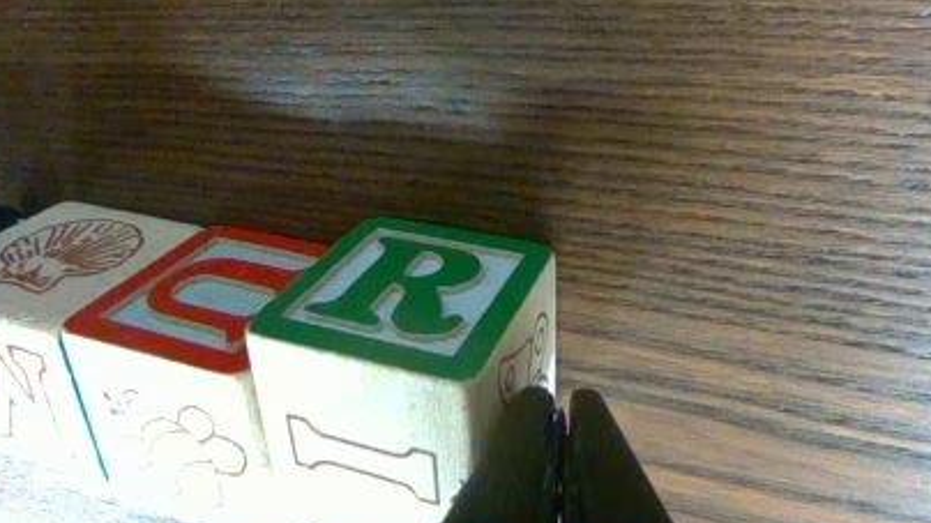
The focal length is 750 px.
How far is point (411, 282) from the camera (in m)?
0.10
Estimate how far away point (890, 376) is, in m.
0.10
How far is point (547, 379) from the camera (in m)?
0.10
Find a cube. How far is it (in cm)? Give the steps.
Position in the image: (406, 335)
Endpoints: (284, 497), (495, 238)
Size in pixels = √((495 - 284)² + (497 - 238)²) = 334 px
Actual size ≈ 4.2 cm
Depth = focal length · actual size / size in pixels = 750 · 4.2 / 334 = 9.4 cm
